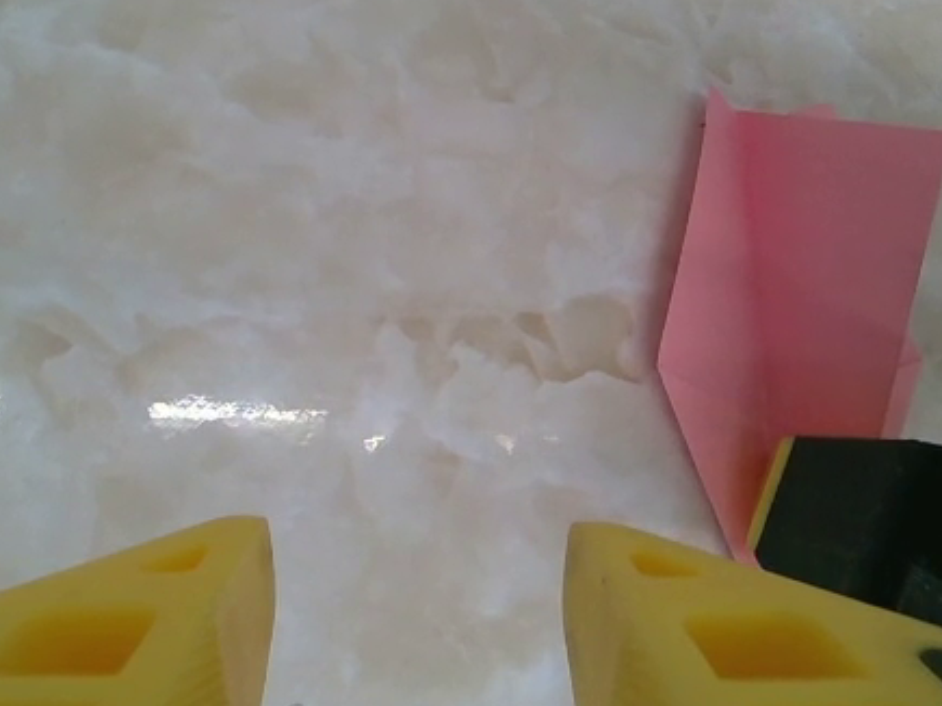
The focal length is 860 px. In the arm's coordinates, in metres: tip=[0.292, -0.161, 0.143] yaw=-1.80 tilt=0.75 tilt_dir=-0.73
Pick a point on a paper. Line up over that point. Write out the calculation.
Paper: pixel (797, 308)
Going straight down, the gripper lands at: (203, 472)
Error right in the image: about 0.186 m
Error up in the image: about 0.049 m
Image right, in the arm's axes = (cos(yaw), sin(yaw)) = (cos(-1.80), sin(-1.80)) = (-0.227, -0.974)
Image up, in the arm's axes = (-sin(yaw), cos(yaw)) = (0.974, -0.227)
Move = error right * image right + error up * image up = 0.186 * (-0.227, -0.974) + 0.049 * (0.974, -0.227) = (0.006, -0.192) m
Target = tip + move = (0.292, -0.161) + (0.006, -0.192) = (0.298, -0.353) m
Distance to move = sqrt(0.006^2 + (-0.192)^2) = 0.192 m
Already lined up (within 0.02 m)? 0.192 >= 0.02, so no
